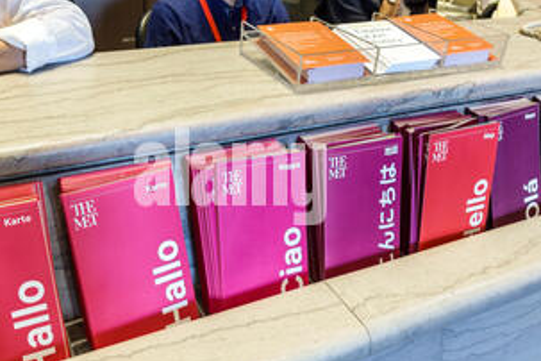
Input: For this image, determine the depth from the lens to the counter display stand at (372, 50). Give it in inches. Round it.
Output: 31 in.
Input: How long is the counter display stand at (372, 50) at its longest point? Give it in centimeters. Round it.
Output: 33 cm.
